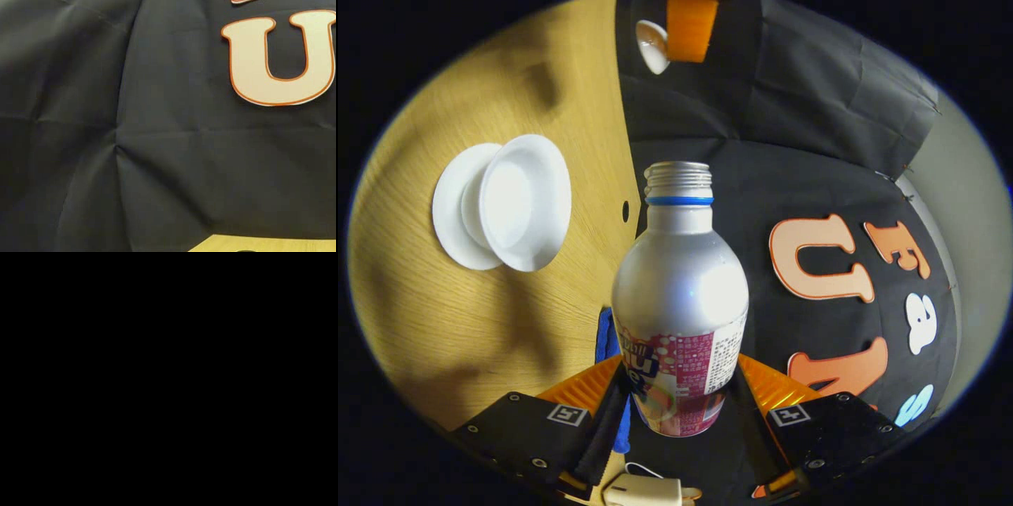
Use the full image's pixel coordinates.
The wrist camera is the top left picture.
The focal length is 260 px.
What distance separates the surface at x=87, y=134 from the surface at x=334, y=120, in centimeters? Digits only.
Answer:
63.6
What's the distance from my viewpoint to the surface at x=124, y=233, in centimeters? Digits only.
Answer:
69.1
Camera-wise, the surface at x=96, y=66 or the surface at x=278, y=125, which is closer?
Answer:
surface at x=278, y=125
Looking at this photo, what's the depth of the surface at x=273, y=17, in centimeters? Digits only.
Answer:
64.3
Given the surface at x=87, y=134 and the surface at x=334, y=120, return the one farther from the camera.
Answer:
surface at x=87, y=134
the camera and the surface at x=79, y=169 less than 80 cm apart? Answer yes or no.
Answer:
yes
How far apart are the surface at x=96, y=66 and the surface at x=278, y=125 in real space, point to point, in centimeters? Digits only.
Answer:
55.1
The surface at x=124, y=233 to the surface at x=273, y=17, how far, in centimeters? Digits only.
Answer:
84.1
